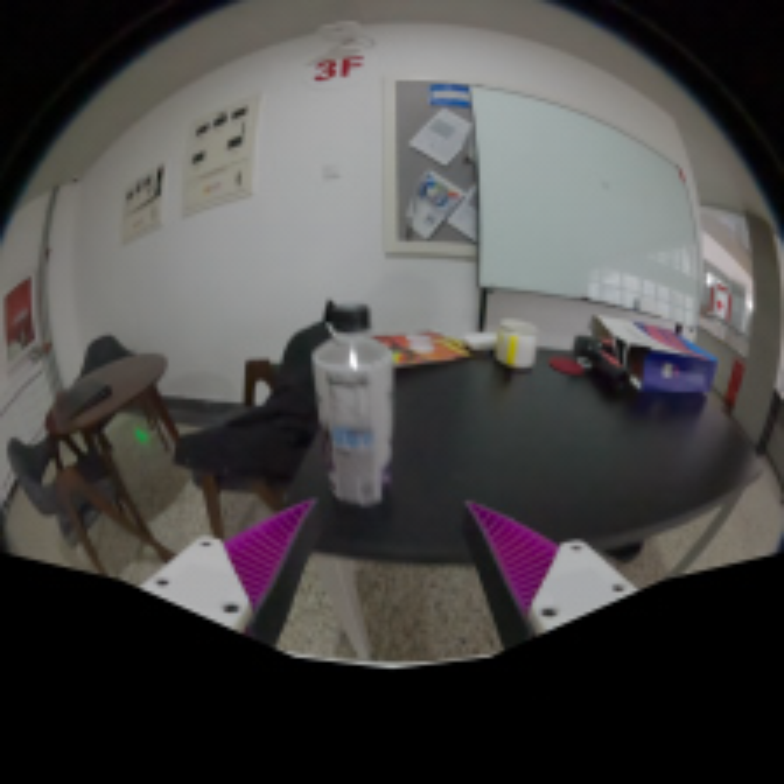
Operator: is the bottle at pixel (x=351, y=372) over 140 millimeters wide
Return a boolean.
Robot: false
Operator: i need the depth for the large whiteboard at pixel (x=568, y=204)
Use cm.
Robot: 80.8 centimeters.
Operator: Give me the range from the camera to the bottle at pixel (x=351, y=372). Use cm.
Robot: The bottle at pixel (x=351, y=372) sits about 22.8 centimeters away.
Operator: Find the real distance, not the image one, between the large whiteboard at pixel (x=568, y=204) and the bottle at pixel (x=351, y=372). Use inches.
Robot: 43.4 inches or so.
